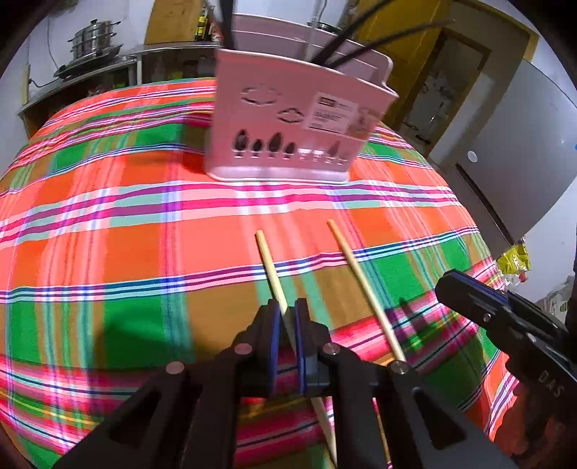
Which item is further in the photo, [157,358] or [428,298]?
[428,298]

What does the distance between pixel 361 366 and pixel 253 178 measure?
16.3 cm

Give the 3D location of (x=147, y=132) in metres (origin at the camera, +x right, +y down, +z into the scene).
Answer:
(-0.147, -0.123, 0.180)

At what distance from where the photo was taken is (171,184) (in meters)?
0.15

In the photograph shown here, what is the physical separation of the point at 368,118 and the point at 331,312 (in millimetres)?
155

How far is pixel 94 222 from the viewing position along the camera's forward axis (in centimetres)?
11.8

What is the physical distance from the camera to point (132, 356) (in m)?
0.09

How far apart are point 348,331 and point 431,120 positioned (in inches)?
165.01

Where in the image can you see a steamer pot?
(92, 41)

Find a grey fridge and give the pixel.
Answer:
[522, 144]

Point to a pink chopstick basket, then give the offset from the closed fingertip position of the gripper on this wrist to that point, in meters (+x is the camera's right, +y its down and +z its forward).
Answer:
[288,130], offset (0.003, -0.125, 0.023)

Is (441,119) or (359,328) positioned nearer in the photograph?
(359,328)

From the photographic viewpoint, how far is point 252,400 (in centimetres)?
9.6

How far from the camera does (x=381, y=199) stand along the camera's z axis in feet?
0.71

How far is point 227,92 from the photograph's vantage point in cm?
11.5

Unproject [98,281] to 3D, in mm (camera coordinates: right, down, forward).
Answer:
(-117, 21, 102)

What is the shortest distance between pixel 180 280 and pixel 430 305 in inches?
7.64

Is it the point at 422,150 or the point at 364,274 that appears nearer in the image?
the point at 364,274

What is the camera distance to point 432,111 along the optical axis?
8.414 ft

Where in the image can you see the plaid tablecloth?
(108, 224)

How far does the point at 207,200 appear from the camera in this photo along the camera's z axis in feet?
0.52
